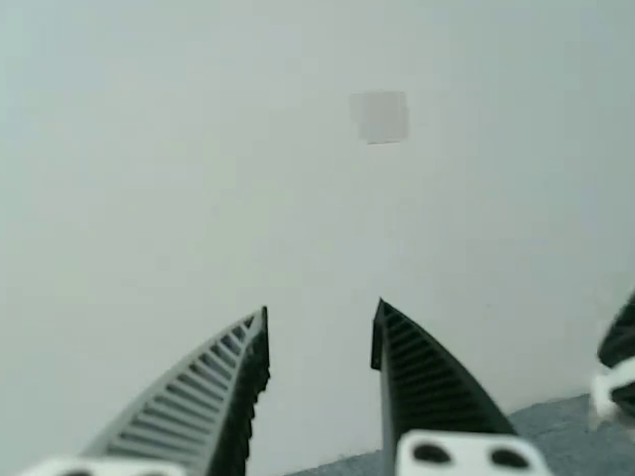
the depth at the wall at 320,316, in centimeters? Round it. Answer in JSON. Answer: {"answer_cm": 48}
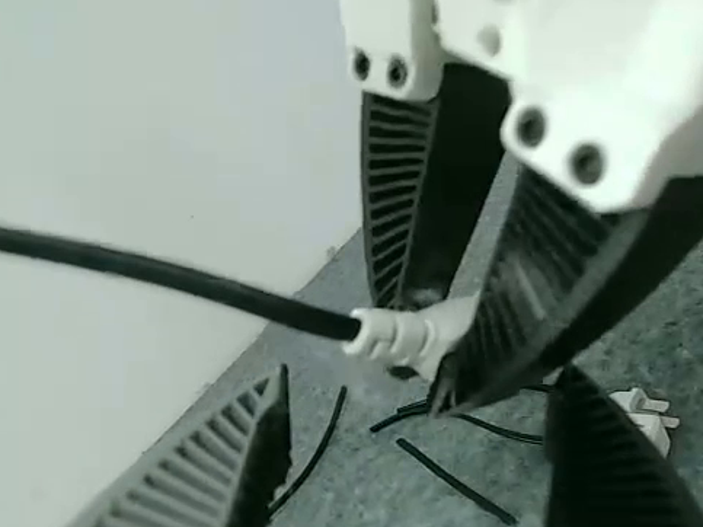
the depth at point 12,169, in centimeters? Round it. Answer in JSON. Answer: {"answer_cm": 48}
